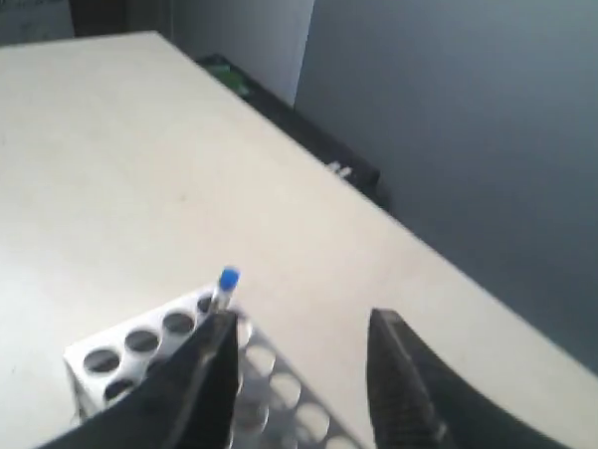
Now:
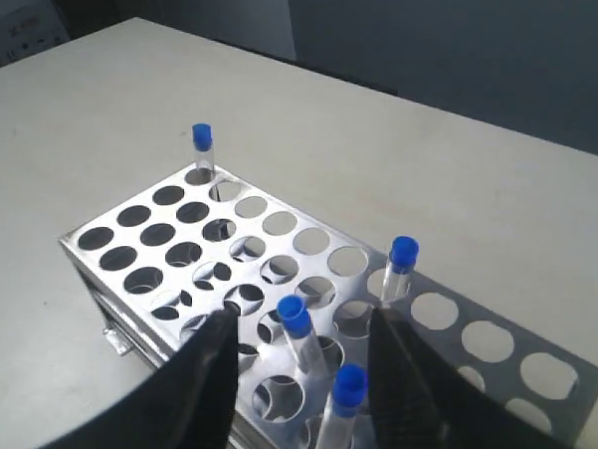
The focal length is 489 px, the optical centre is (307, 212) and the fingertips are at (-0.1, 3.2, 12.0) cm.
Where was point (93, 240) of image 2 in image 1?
[98, 363]
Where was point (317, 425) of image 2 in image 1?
out of view
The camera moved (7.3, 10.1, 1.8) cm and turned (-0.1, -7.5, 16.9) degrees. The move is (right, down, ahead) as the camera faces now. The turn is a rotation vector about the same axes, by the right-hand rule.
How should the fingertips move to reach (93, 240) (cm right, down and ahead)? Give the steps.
In image 1: (98, 363)
Lens distortion: small
With the camera's turn undone = (98, 363) rotated by (0.1, 7.5, -16.9) degrees = (219, 399)
Parallax in y = 399 − 240 = 159 px
Pixels from centre = 399 − 212 = 187 px
Depth = (focal length × move down − pixels from centre × move ahead) ÷ parallax = (489 × 10.1 − 187 × 1.8) ÷ 159 = (4938.9 − 336.6) ÷ 159 = 4602.3 ÷ 159 = 28.9 cm
Right of the camera ≈ -12.5 cm
Down from the camera ≈ 1.6 cm
From the fingertips = (right, down, depth) − fingertips = (-12.5, 1.6, 28.9) − (-0.1, 3.2, 12.0) = (-12.4, -1.6, 16.9) cm
Between the fingers? no
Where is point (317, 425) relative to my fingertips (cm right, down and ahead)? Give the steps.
In image 1: out of view, so can't triangulate
Depth ≈ 19.4 cm
Right of the camera = (x − centre x) × depth ÷ focal length = (317 − 307) × 19.4 ÷ 489 = 0.4 cm
Down from the camera = (y − centre y) × depth ÷ focal length = (425 − 212) × 19.4 ÷ 489 = 8.5 cm
From the fingertips = (right, down, depth) − fingertips = (0.4, 8.5, 19.4) − (-0.1, 3.2, 12.0) = (0.5, 5.3, 7.4) cm
Between the fingers? no
